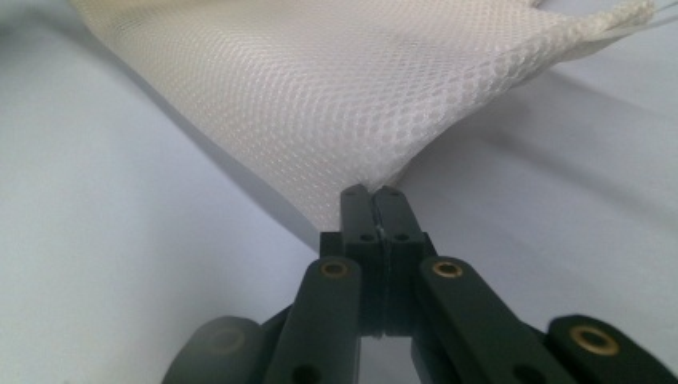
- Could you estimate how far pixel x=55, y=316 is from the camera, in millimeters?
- 150 millimeters.
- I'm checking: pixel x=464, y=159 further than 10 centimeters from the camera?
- Yes.
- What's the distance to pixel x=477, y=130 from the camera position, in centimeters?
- 17.5 centimeters.
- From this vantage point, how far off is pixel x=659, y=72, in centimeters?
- 17.4 centimeters.
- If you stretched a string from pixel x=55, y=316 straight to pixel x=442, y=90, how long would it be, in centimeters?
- 18.3 centimeters.
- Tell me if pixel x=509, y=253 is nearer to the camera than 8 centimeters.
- No.
